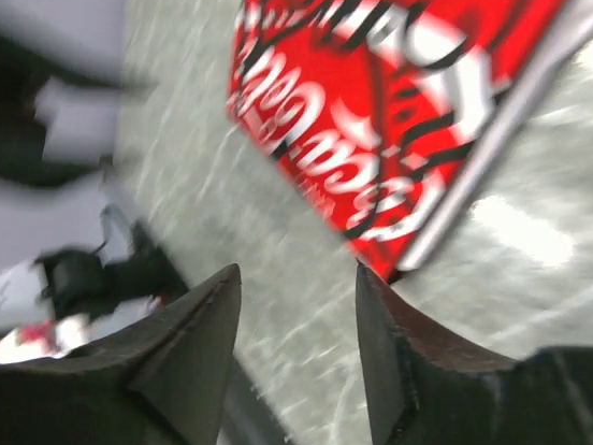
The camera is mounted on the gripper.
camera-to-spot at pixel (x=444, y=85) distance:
216 mm
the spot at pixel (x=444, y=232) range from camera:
249 mm
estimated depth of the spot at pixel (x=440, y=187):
225 mm
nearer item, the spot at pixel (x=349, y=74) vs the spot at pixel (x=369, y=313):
The spot at pixel (x=369, y=313)
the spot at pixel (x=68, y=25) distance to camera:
634 mm
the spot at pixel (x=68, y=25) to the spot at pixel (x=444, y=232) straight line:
648 mm
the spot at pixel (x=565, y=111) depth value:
192 mm
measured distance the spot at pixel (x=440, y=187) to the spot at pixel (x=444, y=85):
53 mm
